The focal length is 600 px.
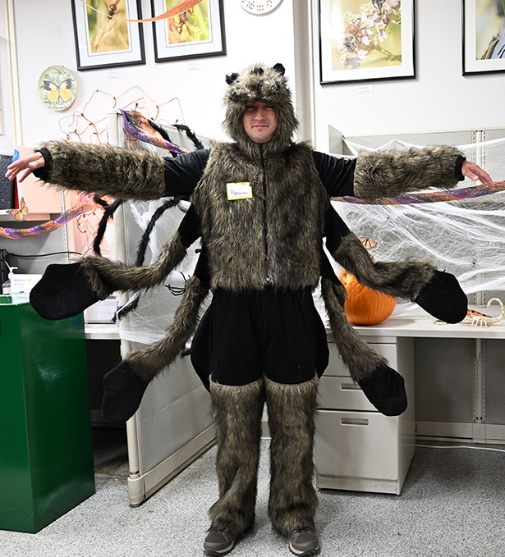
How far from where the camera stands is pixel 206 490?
2530 millimetres

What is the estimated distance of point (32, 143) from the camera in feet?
11.1

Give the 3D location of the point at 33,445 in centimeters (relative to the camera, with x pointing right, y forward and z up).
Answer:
(-80, 220, -61)

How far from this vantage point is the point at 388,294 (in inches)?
79.3

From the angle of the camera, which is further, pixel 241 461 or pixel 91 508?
pixel 91 508

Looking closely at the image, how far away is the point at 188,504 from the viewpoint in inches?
94.3

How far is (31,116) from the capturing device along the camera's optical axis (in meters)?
3.38

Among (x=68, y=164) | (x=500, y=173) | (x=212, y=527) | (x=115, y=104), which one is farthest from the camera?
(x=115, y=104)

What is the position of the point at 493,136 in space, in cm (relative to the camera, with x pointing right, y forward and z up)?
(111, 276, 65)

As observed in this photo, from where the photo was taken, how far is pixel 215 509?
207cm

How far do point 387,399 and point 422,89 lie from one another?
5.21 ft

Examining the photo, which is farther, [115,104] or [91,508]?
[115,104]

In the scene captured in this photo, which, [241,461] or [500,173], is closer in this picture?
[241,461]

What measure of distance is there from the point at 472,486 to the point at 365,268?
3.68 feet

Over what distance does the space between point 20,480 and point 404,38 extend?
8.33ft

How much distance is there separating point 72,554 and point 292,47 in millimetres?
2371

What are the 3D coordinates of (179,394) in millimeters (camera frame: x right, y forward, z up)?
(-335, 2767, -530)

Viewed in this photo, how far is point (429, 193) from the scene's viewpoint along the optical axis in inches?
91.3

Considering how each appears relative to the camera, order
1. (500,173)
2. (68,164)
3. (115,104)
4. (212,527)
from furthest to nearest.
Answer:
1. (115,104)
2. (500,173)
3. (212,527)
4. (68,164)

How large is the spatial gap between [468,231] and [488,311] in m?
0.37

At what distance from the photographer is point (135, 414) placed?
2371mm

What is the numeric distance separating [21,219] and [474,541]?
7.91 feet

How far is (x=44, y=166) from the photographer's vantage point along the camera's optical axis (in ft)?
5.63
